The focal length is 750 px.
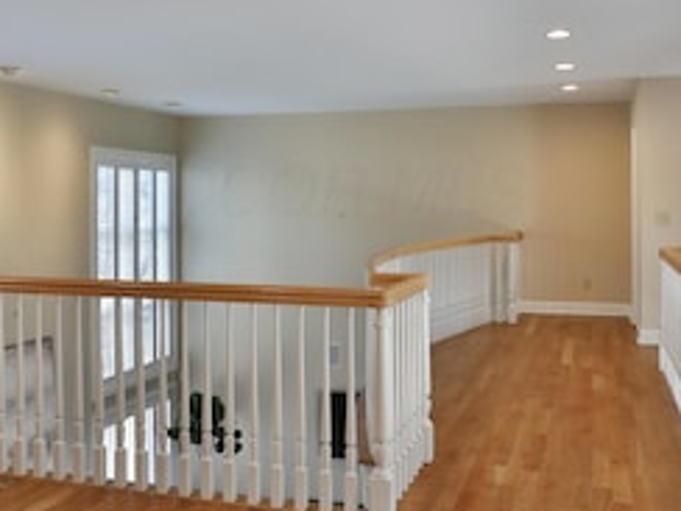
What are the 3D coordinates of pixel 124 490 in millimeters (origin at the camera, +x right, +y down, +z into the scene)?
(-991, 1057, 3587)

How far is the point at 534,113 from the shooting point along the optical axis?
27.9 feet

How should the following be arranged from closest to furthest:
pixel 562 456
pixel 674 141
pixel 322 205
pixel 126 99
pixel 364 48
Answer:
pixel 562 456 → pixel 364 48 → pixel 674 141 → pixel 126 99 → pixel 322 205

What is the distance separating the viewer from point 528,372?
5880mm

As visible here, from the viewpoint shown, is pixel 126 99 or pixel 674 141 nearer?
pixel 674 141

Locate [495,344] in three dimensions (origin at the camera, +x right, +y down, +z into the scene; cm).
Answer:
(142, 78, 696)

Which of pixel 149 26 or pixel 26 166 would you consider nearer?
pixel 149 26

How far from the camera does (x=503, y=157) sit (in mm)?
8656

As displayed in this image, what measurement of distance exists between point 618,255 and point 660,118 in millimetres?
2065

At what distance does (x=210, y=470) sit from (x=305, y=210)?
20.7ft

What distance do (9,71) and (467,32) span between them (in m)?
3.80

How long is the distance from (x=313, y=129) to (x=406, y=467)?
21.2 ft

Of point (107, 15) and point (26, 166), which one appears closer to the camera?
point (107, 15)

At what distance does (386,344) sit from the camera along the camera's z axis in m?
3.22

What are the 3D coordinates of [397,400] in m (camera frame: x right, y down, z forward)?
(0.25, 0.62, 3.37)

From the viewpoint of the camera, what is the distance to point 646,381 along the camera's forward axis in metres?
5.58

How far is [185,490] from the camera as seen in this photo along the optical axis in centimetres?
349

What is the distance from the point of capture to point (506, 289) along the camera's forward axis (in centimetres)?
822

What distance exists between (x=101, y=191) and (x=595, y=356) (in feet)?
17.5

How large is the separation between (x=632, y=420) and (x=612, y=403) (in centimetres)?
37

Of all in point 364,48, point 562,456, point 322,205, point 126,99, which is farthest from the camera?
point 322,205

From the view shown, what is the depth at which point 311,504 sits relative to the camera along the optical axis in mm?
3384

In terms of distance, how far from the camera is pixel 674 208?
674cm
